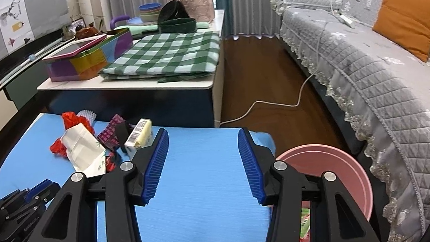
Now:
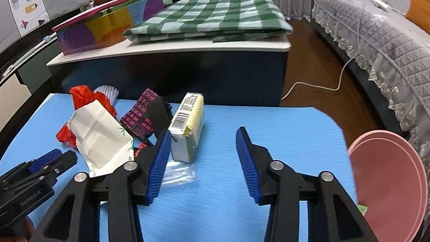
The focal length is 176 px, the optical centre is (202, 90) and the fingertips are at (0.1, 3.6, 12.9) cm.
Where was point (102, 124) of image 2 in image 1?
[84, 139]
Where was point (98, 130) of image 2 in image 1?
[82, 143]
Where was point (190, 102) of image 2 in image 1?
[141, 125]
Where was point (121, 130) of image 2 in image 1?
[97, 144]
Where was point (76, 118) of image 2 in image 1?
[67, 135]
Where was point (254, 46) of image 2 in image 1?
[184, 86]
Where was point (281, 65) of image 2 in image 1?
[207, 98]
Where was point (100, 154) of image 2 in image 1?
[84, 160]
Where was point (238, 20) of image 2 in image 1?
[178, 63]
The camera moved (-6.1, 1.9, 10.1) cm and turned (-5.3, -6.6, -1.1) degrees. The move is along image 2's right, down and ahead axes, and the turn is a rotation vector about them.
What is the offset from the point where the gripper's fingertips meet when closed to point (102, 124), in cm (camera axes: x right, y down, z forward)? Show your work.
Match in image 1: (84, 139)
Lens distortion: too large to triangulate
Depth ≈ 19.4 cm
Right of the camera ≈ -12.8 cm
Down from the camera ≈ 4.3 cm
From the fingertips = (right, down, depth) - fingertips = (-12.8, 4.3, 19.4) - (0.1, 3.6, 12.9) = (-12.9, 0.7, 6.5) cm
Between the fingers? no
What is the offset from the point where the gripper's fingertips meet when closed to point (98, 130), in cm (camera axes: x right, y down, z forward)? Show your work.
Match in image 1: (82, 143)
Lens distortion: too large to triangulate
Depth ≈ 19.3 cm
Right of the camera ≈ -13.4 cm
Down from the camera ≈ 5.1 cm
From the fingertips = (right, down, depth) - fingertips = (-13.4, 5.1, 19.3) - (0.1, 3.6, 12.9) = (-13.5, 1.5, 6.4) cm
Between the fingers? no
